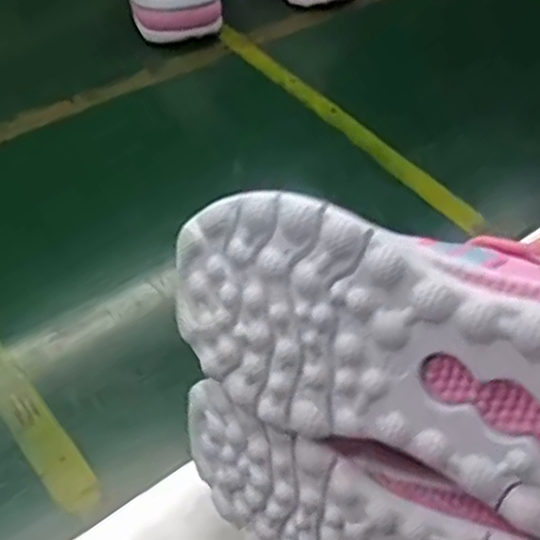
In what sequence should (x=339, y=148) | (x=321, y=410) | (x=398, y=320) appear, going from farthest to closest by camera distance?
(x=339, y=148) > (x=321, y=410) > (x=398, y=320)

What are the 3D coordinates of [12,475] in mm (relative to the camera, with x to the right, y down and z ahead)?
(-151, 122, 460)

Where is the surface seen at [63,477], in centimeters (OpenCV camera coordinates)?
(-12.1, 12.3, 45.7)

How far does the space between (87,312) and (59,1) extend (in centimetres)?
65.6

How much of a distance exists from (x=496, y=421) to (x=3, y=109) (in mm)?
1035

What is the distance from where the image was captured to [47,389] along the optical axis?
1.631 feet

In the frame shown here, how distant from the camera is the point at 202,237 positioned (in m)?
0.284

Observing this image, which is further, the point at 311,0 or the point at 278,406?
the point at 311,0

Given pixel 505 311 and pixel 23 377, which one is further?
pixel 23 377

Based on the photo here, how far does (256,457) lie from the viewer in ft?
0.984

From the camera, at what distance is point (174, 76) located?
729mm

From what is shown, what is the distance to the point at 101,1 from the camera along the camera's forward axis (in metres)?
1.045

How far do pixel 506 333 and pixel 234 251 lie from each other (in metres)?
0.104

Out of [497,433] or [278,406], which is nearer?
[497,433]

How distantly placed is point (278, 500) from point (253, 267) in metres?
0.100

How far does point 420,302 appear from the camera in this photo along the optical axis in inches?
8.92

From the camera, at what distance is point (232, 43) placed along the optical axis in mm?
773

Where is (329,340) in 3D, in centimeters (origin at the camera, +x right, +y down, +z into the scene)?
(2.0, 2.4, 25.0)

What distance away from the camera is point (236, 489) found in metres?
0.320

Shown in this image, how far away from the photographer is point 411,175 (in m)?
0.631

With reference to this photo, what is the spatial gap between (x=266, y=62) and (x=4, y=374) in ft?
1.310

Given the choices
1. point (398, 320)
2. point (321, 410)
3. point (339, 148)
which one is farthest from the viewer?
point (339, 148)

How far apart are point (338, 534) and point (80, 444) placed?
23.7 centimetres
